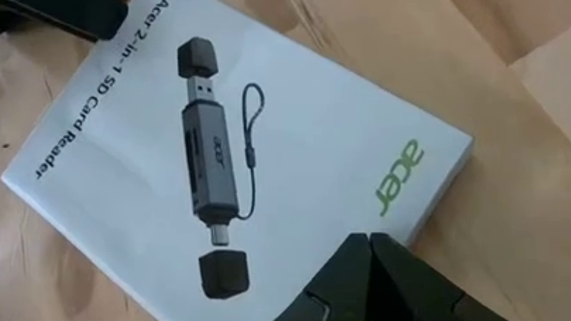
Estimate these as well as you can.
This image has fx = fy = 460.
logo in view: Y.
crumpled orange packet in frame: N.
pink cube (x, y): No pink cube in view.
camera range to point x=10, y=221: 16.5 centimetres.
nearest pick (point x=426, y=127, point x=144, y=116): Point x=426, y=127.
